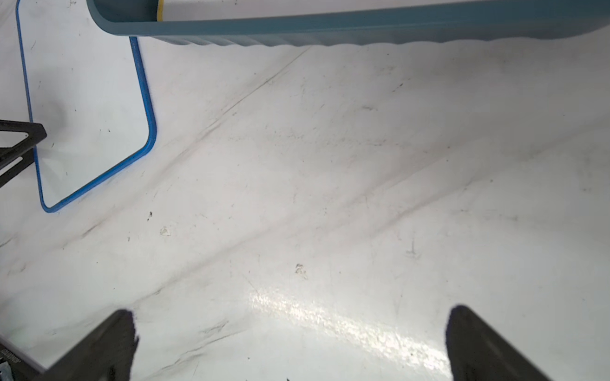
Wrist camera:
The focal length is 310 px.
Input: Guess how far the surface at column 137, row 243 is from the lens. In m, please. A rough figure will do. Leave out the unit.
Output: 0.30
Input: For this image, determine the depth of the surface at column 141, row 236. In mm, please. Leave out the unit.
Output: 300
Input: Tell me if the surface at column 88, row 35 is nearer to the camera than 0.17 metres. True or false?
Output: false
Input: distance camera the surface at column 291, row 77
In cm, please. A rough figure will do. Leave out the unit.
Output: 23
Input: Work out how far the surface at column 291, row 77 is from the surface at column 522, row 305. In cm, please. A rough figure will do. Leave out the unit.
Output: 19
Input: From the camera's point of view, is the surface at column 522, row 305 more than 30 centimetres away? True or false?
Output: false
